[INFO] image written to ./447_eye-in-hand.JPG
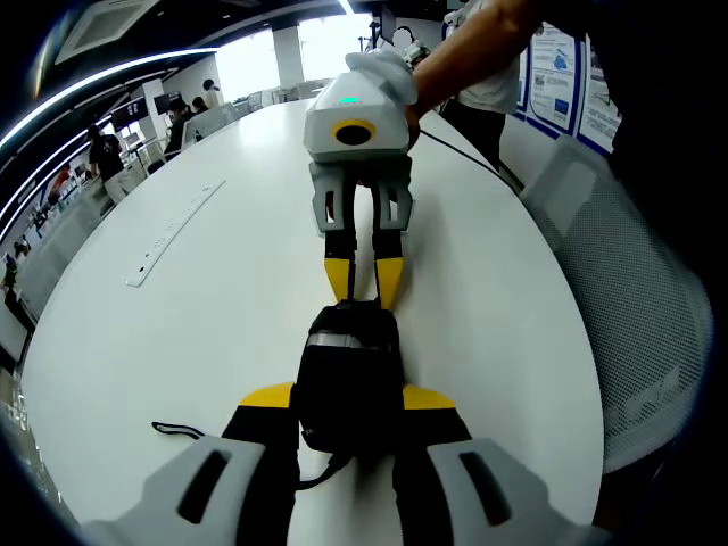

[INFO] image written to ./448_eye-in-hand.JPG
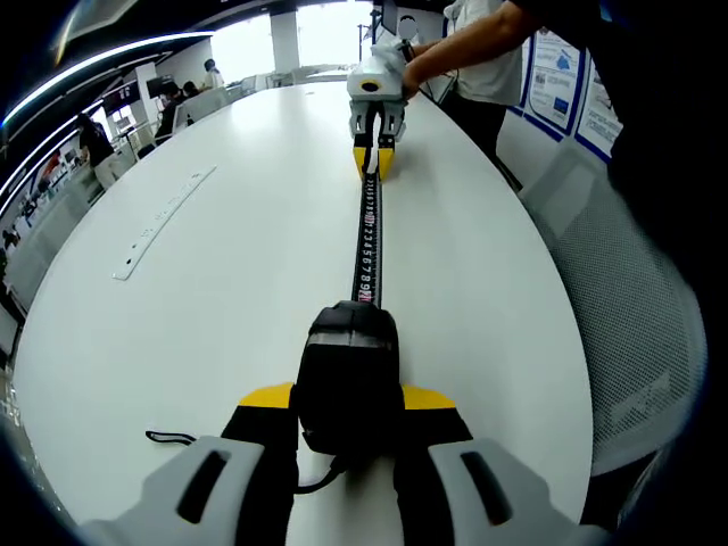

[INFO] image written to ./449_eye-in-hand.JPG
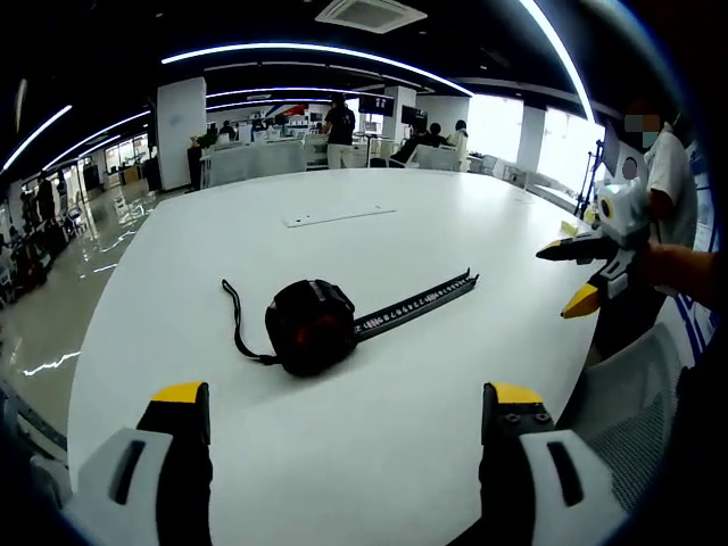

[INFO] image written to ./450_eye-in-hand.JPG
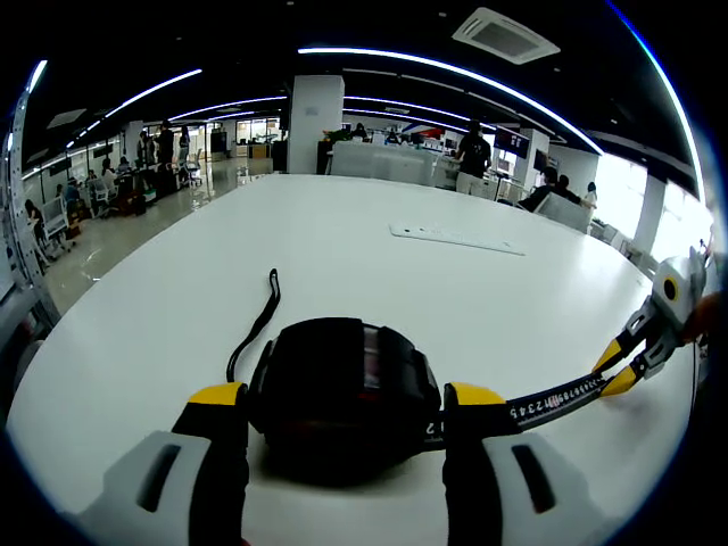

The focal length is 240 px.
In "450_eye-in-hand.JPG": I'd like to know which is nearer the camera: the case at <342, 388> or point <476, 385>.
The case at <342, 388>

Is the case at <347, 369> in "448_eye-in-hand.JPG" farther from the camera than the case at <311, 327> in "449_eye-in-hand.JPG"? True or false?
False

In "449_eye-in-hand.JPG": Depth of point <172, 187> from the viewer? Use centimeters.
361.4 centimeters

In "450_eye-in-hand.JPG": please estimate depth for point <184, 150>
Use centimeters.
369.5 centimeters

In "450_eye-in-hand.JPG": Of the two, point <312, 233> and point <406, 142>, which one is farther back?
Point <406, 142>

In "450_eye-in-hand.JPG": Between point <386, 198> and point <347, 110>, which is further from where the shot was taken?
Point <347, 110>

